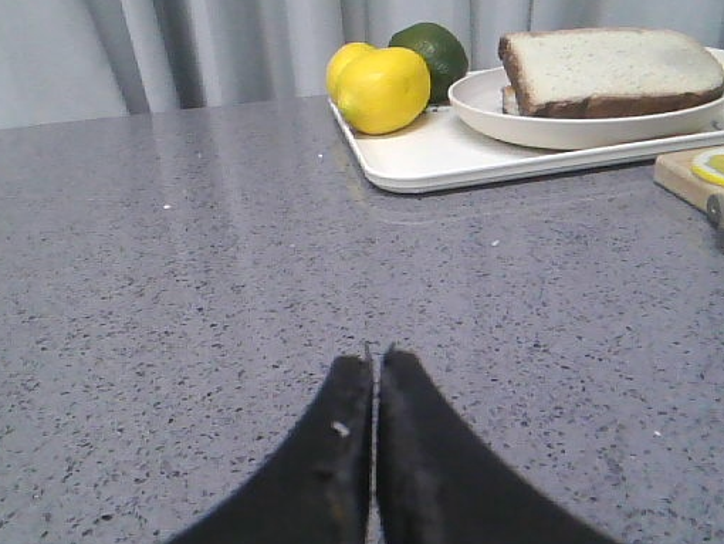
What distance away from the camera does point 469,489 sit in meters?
0.077

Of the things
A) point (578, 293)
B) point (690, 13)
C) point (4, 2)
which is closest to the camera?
point (578, 293)

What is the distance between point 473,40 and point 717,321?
0.514 metres

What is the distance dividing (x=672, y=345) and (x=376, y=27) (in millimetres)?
547

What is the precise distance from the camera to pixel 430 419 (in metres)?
0.094

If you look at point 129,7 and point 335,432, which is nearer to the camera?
point 335,432

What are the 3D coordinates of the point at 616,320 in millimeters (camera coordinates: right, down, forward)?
(100, 19, 274)

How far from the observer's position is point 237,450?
233mm

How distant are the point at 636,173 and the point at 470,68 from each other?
34.1 cm

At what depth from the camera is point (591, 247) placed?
1.095 feet

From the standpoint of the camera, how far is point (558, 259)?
0.325 m

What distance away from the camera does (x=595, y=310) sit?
0.923 ft

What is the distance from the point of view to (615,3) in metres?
0.731

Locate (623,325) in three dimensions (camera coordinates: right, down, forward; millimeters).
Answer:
(101, 21, 271)

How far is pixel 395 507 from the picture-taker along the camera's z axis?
0.092 m

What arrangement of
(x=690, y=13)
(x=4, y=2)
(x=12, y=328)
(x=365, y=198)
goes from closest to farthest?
(x=12, y=328) < (x=365, y=198) < (x=4, y=2) < (x=690, y=13)

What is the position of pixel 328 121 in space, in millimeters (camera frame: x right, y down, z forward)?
(-29, -130, 596)

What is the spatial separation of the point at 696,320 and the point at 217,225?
0.259 meters

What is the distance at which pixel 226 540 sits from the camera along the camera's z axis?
6.8 centimetres

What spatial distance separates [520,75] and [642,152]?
0.317 feet

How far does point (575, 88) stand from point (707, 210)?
0.459 ft

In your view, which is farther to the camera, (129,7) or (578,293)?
(129,7)

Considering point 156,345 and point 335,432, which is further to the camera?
point 156,345
